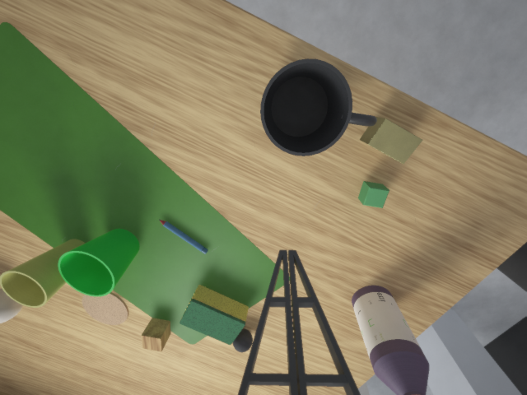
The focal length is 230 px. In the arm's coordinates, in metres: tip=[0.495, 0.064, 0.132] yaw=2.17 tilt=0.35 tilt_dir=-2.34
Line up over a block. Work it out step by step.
Block: at (373, 194)
Where the gripper would land: (287, 157)
Offset right in the picture ≈ 0.115 m
Offset up in the picture ≈ -0.042 m
Picture right, in the arm's axes = (cos(yaw), sin(yaw)) = (cos(2.17), sin(2.17)) = (-0.564, 0.826)
Picture up, in the arm's axes = (-sin(yaw), cos(yaw)) = (-0.826, -0.564)
Move = offset right × picture right + offset up × picture up = 0.115 × (-0.564, 0.826) + (-0.042) × (-0.826, -0.564) = (-0.030, 0.119) m
Target = tip + move = (0.495, 0.064) + (-0.030, 0.119) = (0.465, 0.183) m
Distance to move = √((-0.030)² + 0.119²) = 0.123 m
Lined up before moving (within 0.02 m)? 0.123 ≥ 0.02, so no
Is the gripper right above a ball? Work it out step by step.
Ball: at (243, 341)
Where the gripper would land: (287, 157)
Offset right in the picture ≈ -0.071 m
Offset up in the picture ≈ -0.345 m
Picture right, in the arm's axes = (cos(yaw), sin(yaw)) = (cos(2.17), sin(2.17)) = (-0.564, 0.826)
Picture up, in the arm's axes = (-sin(yaw), cos(yaw)) = (-0.826, -0.564)
Move = offset right × picture right + offset up × picture up = -0.071 × (-0.564, 0.826) + (-0.345) × (-0.826, -0.564) = (0.325, 0.136) m
Target = tip + move = (0.495, 0.064) + (0.325, 0.136) = (0.820, 0.200) m
Distance to move = √(0.325² + 0.136²) = 0.352 m
Lined up (within 0.02 m)? 0.352 ≥ 0.02, so no
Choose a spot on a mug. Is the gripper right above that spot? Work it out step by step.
Mug: at (308, 108)
Where the gripper would land: (287, 157)
Offset right in the picture ≈ 0.025 m
Offset up in the picture ≈ 0.064 m
Picture right, in the arm's axes = (cos(yaw), sin(yaw)) = (cos(2.17), sin(2.17)) = (-0.564, 0.826)
Picture up, in the arm's axes = (-sin(yaw), cos(yaw)) = (-0.826, -0.564)
Move = offset right × picture right + offset up × picture up = 0.025 × (-0.564, 0.826) + 0.064 × (-0.826, -0.564) = (-0.067, -0.015) m
Target = tip + move = (0.495, 0.064) + (-0.067, -0.015) = (0.428, 0.049) m
Distance to move = √((-0.067)² + (-0.015)²) = 0.069 m
Lined up (within 0.02 m)? 0.069 ≥ 0.02, so no
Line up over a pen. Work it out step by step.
Pen: at (184, 236)
Where the gripper would land: (287, 157)
Offset right in the picture ≈ -0.166 m
Offset up in the picture ≈ -0.133 m
Picture right, in the arm's axes = (cos(yaw), sin(yaw)) = (cos(2.17), sin(2.17)) = (-0.564, 0.826)
Picture up, in the arm's axes = (-sin(yaw), cos(yaw)) = (-0.826, -0.564)
Move = offset right × picture right + offset up × picture up = -0.166 × (-0.564, 0.826) + (-0.133) × (-0.826, -0.564) = (0.203, -0.062) m
Target = tip + move = (0.495, 0.064) + (0.203, -0.062) = (0.698, 0.002) m
Distance to move = √(0.203² + (-0.062)²) = 0.212 m
Lined up before moving (within 0.02 m)? 0.212 ≥ 0.02, so no
